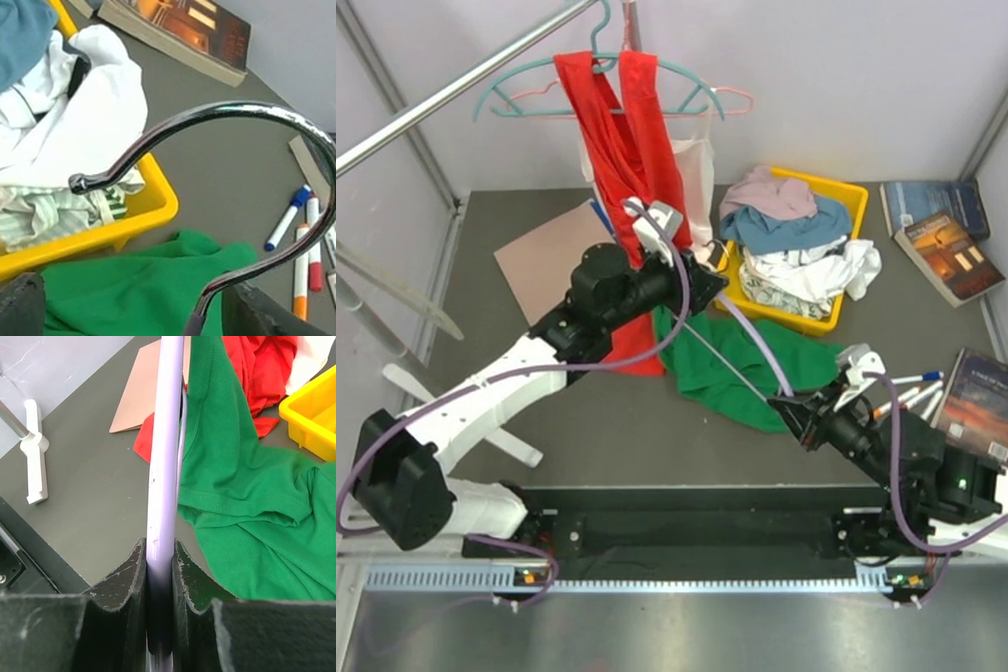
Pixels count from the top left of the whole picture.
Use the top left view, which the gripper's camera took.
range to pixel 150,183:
18.4 in
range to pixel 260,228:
22.3 in
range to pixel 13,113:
16.9 in
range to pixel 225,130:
25.0 in
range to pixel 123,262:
17.1 in
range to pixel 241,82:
27.1 in
